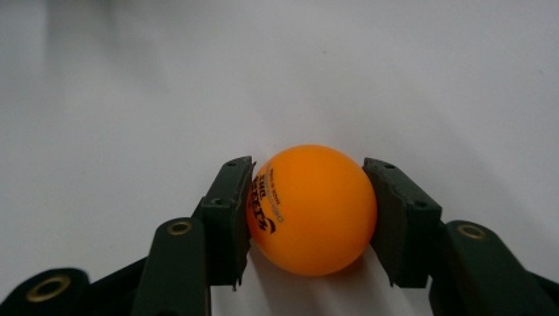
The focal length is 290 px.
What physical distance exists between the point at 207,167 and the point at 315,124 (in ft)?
0.170

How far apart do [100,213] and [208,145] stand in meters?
0.052

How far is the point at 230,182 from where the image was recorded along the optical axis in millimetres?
79

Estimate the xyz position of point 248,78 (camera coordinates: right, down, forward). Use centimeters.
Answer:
(-1.6, -4.1, 14.6)

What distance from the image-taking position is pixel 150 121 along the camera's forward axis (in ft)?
0.449

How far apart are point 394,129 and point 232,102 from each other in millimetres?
76

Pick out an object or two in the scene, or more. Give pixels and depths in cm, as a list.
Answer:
- orange ping-pong ball [311, 208]: 6.3 cm

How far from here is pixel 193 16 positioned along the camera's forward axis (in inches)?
6.76

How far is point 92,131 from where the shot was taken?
0.136 meters

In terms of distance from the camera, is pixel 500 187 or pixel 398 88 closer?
pixel 500 187

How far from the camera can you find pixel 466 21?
15.7 centimetres

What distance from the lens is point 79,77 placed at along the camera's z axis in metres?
0.153

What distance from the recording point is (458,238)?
0.199 ft

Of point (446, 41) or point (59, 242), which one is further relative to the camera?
point (446, 41)

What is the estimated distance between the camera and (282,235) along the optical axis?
2.50 inches

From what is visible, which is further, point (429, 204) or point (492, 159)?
point (492, 159)

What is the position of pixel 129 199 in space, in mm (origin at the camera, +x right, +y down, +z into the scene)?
(-62, 17, 118)
